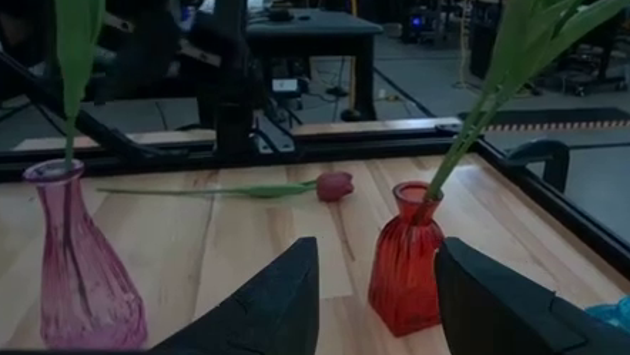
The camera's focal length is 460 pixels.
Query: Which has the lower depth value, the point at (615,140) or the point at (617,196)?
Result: the point at (617,196)
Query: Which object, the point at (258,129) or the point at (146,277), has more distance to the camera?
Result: the point at (258,129)
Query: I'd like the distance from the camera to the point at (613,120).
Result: 328.2 cm
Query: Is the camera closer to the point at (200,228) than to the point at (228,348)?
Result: no
